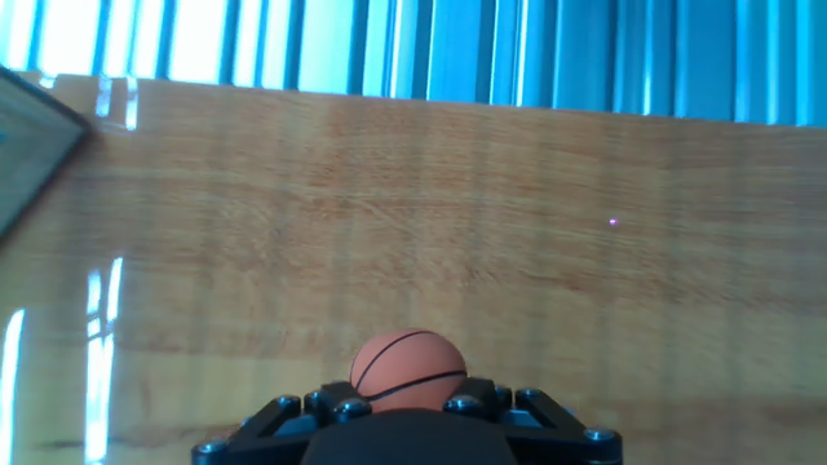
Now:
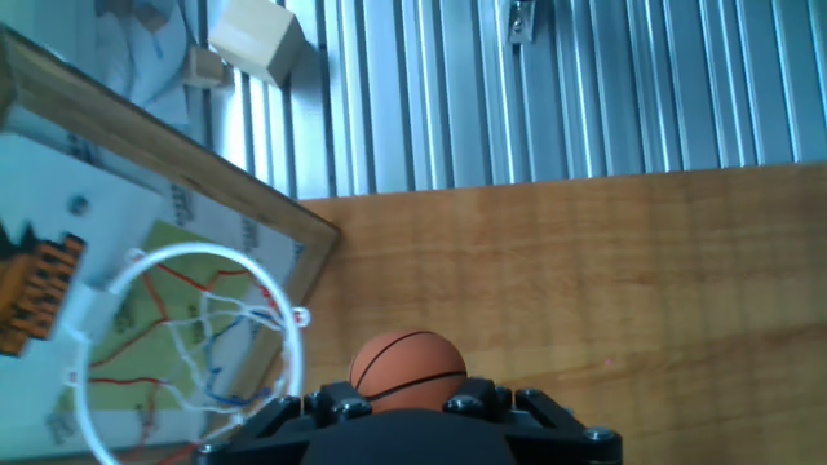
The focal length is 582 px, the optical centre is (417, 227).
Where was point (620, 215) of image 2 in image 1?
[557, 173]
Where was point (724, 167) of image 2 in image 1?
[740, 121]
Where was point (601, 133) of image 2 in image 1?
[548, 40]
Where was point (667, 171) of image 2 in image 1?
[647, 114]
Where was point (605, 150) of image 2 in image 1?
[550, 67]
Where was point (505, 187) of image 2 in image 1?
[380, 103]
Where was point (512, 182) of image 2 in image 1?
[392, 97]
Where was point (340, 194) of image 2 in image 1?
[107, 72]
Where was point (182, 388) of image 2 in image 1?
out of view
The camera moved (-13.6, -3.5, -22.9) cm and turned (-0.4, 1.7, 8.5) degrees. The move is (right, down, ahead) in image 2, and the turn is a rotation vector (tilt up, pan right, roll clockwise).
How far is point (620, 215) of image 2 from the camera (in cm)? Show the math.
Same point in image 1: (557, 173)
Lens distortion: small
Corrected for the turn = (557, 173) rotated by (0.4, -1.7, -8.5) degrees = (529, 151)
Disparity in x = 529 - 620 = -91 px
Pixels from centre = 529 - 417 = 112 px
Depth = (focal length × move right - pixels from centre × move ahead) / disparity = (582 × (-13.6) - 112 × (-22.9)) / (-91) = (-7915.2 - (-2564.8)) / (-91) = -5350.4 / (-91) = 58.8 cm
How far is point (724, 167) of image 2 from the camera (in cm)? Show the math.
Same point in image 1: (740, 121)
Lens distortion: small
Corrected for the turn = (740, 121) rotated by (0.4, -1.7, -8.5) degrees = (699, 74)
Disparity in y = 74 - 167 = -93 px
Pixels from centre = 74 - 227 = -153 px
Depth = (focal length × move down - pixels from centre × move ahead) / disparity = (582 × (-3.5) - (-153) × (-22.9)) / (-93) = (-2037 - 3503.7) / (-93) = -5540.7 / (-93) = 59.6 cm
